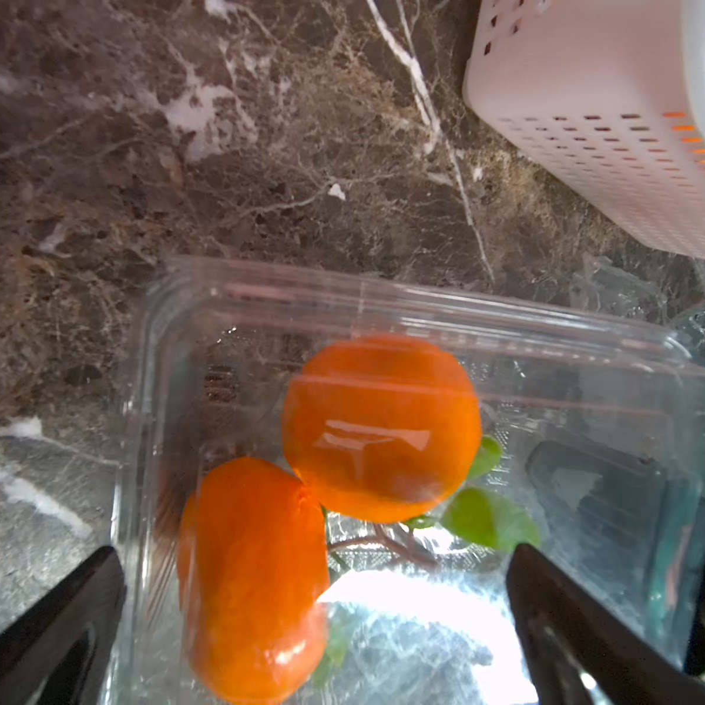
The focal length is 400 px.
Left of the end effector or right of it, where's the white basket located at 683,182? Right
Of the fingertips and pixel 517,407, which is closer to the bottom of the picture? The fingertips
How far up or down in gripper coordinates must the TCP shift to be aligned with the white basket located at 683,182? 6.6 centimetres up
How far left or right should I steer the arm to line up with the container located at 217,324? 3.6 centimetres to the left
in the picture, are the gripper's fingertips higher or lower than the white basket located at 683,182 Lower
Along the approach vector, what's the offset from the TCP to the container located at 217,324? About 7.7 centimetres
